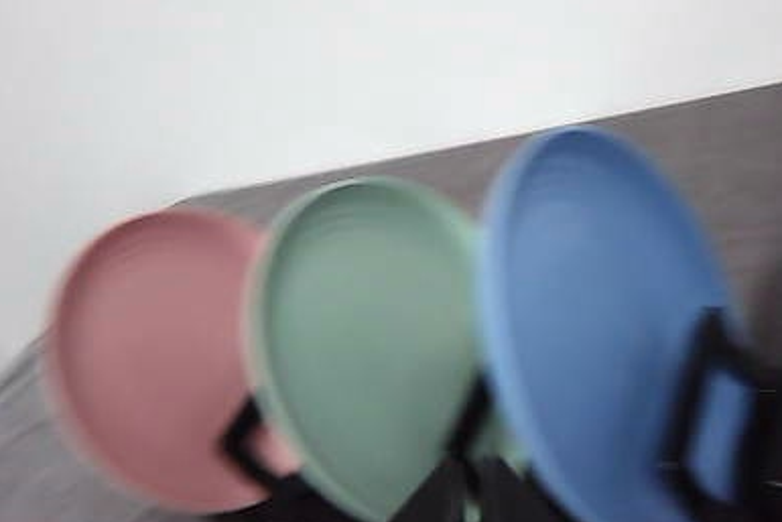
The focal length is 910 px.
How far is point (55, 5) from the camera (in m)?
0.991
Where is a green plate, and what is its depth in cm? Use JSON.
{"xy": [362, 342], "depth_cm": 50.0}
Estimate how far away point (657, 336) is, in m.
0.471
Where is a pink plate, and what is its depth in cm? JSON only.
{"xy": [147, 372], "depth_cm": 58.7}
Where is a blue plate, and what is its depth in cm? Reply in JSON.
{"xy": [598, 283], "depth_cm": 45.0}
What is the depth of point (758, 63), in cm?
74.2
